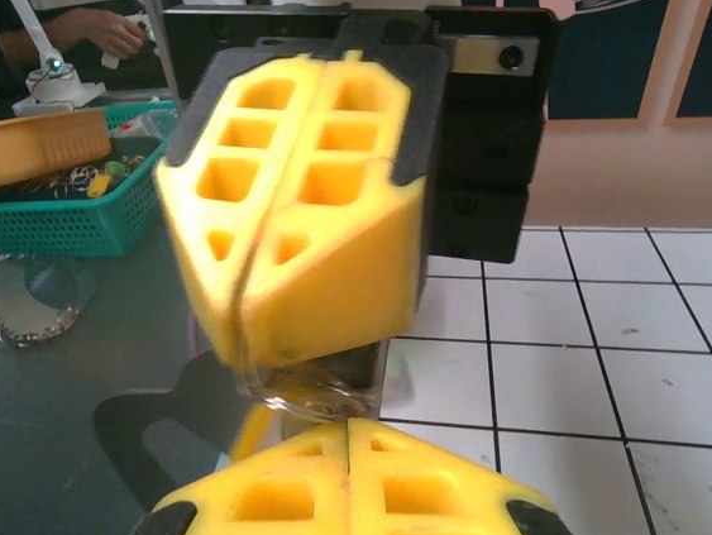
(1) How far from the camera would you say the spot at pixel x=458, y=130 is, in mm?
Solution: It's 134 millimetres away.
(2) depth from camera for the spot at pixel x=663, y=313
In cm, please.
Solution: That's 51.2 centimetres.
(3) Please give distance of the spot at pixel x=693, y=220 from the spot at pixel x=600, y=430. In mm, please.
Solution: 398 millimetres or so.
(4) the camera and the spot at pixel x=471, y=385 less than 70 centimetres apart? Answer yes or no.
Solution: yes
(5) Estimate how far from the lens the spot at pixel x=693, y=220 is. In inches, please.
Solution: It's 26.1 inches away.
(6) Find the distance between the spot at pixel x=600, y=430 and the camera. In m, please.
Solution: It's 0.414 metres away.
